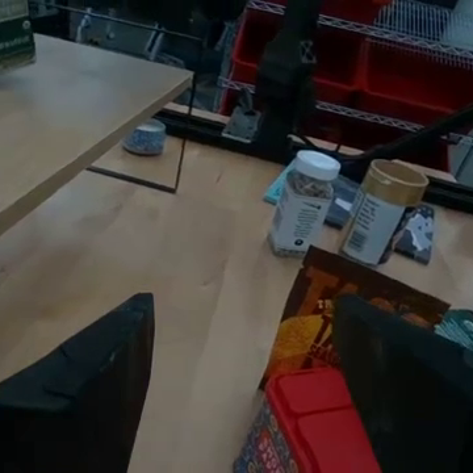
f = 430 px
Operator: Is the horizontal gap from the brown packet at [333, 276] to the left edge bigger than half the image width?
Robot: Yes.
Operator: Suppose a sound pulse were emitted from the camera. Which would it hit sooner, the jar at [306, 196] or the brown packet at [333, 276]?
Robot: The brown packet.
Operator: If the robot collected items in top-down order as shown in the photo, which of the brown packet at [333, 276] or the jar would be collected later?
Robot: The brown packet.
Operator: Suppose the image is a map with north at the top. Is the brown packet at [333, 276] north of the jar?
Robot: No.
